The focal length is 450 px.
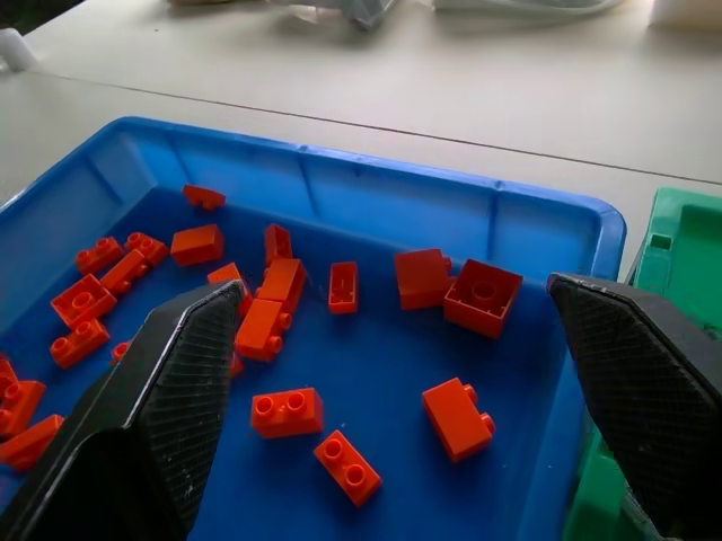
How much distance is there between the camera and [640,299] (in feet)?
0.244

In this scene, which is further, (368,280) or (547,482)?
(368,280)

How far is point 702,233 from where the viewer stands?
188 millimetres

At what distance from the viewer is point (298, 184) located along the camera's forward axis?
27.7 cm

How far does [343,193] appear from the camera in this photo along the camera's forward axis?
26.4 centimetres

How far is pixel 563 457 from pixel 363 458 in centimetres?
8.9

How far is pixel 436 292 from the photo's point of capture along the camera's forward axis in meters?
0.234

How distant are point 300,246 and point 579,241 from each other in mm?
161

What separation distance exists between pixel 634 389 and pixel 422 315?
0.170m

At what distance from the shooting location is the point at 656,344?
0.216 ft

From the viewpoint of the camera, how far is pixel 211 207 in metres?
0.324

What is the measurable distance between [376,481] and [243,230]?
18.9cm

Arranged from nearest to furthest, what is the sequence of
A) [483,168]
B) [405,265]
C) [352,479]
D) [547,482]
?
[547,482] < [352,479] < [405,265] < [483,168]

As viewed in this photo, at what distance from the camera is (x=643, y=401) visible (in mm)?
68

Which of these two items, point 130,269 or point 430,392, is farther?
point 130,269

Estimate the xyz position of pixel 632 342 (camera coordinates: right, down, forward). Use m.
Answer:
(0.045, 0.012, 0.071)

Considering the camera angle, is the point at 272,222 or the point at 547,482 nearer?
the point at 547,482

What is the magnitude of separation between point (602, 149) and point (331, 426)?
26.3cm

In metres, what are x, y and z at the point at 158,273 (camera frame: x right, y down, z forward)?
(-0.134, 0.003, 0.300)

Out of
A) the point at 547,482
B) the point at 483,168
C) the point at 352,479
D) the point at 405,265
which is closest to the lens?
the point at 547,482

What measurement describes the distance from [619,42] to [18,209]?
19.29 inches

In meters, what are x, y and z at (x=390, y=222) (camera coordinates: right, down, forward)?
(0.021, -0.028, 0.262)

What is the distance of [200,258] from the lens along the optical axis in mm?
296
